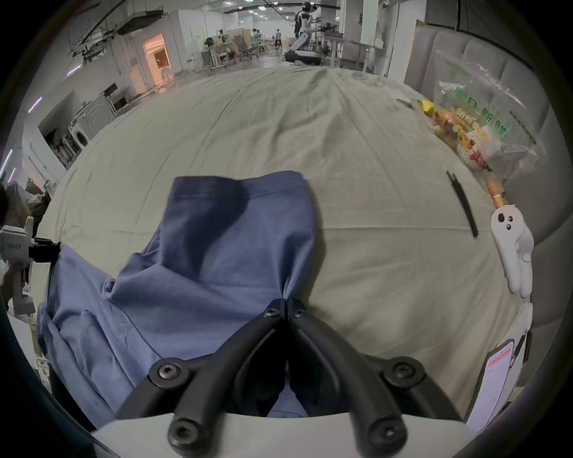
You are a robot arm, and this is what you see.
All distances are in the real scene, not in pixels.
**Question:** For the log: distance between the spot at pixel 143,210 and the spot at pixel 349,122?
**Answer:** 12.0 in

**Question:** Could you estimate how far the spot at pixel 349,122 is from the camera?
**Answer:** 8.4 in

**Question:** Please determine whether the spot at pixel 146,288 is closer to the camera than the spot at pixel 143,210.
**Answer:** yes

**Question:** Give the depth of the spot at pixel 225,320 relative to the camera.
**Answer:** 4.0 in

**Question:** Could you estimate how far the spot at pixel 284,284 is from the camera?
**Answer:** 4.3 in

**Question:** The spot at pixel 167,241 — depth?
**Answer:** 4.6 in

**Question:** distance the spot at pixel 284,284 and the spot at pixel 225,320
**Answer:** 2.0 in

